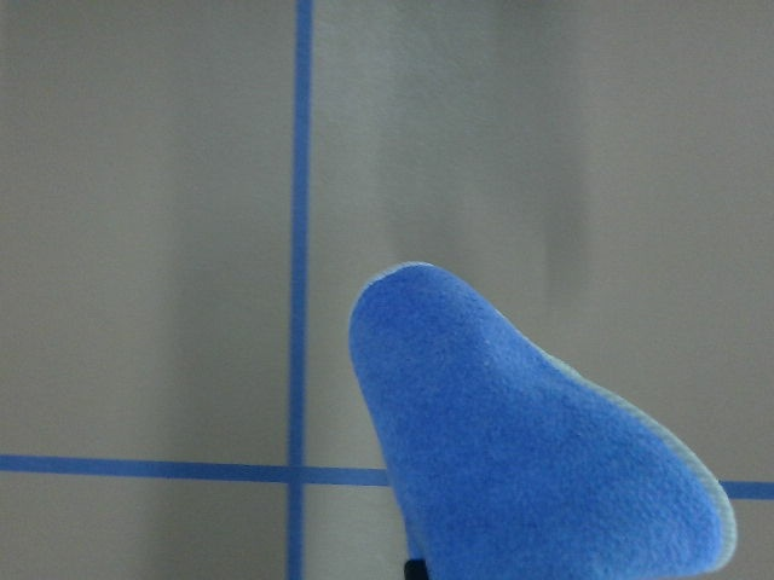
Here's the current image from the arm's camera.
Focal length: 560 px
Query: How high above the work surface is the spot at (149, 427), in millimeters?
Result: 0 millimetres
